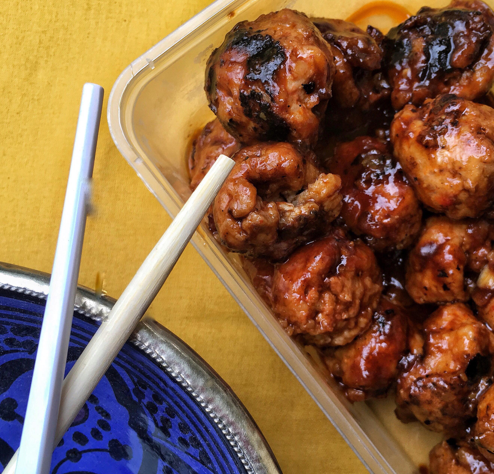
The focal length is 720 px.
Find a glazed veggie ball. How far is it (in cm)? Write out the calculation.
Location: (271, 79)
Endpoints: (244, 142), (299, 13)
Apparent span = √((299 - 244)² + (142 - 13)²) = 140 px
True span ≈ 3.8 cm
Depth = focal length × true span / apparent span = 720 × 3.8 / 140 = 19.5 cm
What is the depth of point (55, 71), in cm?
24.6
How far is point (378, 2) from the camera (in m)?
0.239
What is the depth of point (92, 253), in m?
0.244
